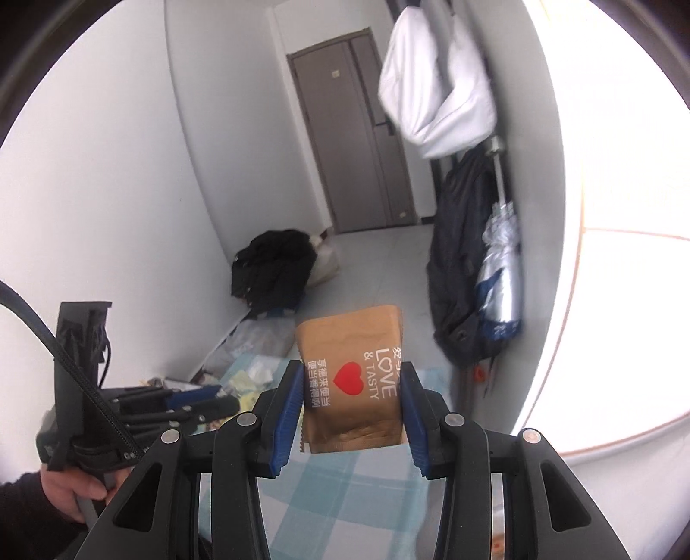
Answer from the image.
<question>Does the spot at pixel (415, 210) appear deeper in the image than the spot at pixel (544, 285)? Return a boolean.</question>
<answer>true</answer>
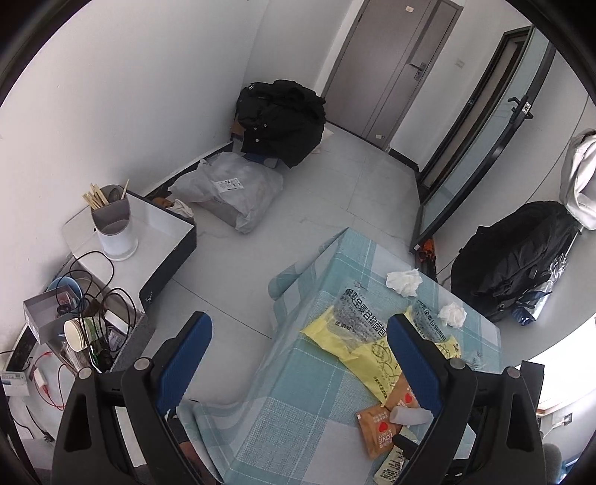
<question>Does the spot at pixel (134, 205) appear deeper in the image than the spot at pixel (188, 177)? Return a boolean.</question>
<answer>false</answer>
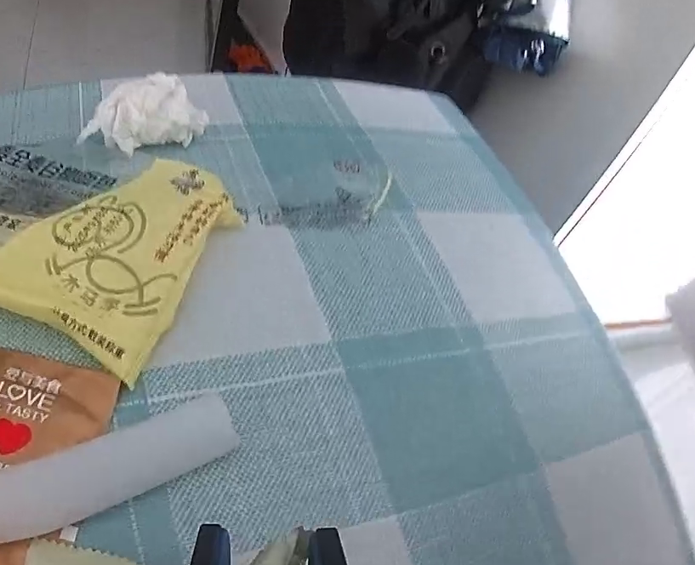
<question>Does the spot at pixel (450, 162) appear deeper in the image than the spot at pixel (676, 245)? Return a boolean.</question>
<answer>false</answer>
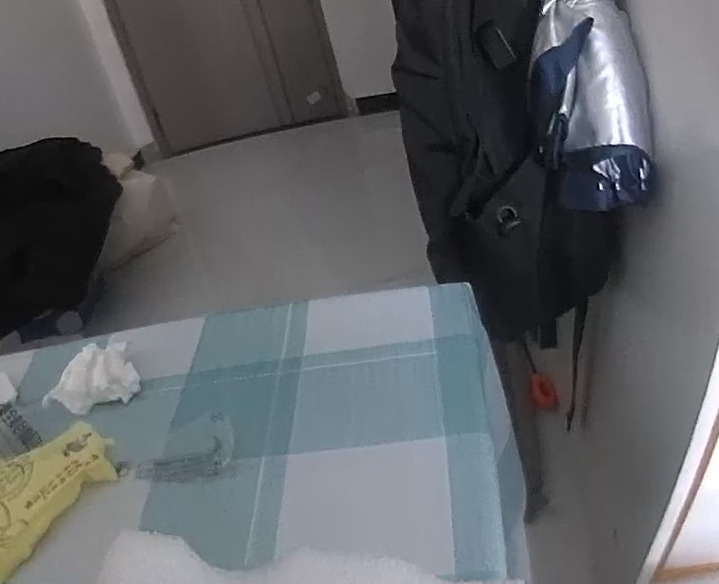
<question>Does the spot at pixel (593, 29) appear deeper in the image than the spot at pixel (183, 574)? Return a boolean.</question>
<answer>true</answer>
